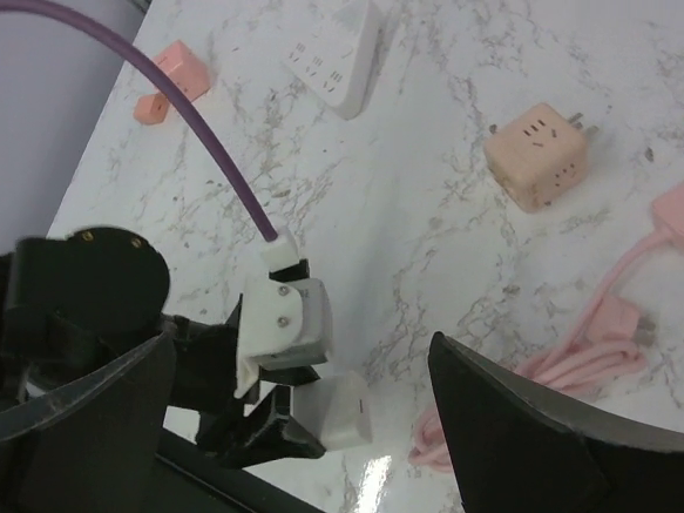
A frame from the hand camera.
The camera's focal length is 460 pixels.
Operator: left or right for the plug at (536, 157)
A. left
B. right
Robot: B
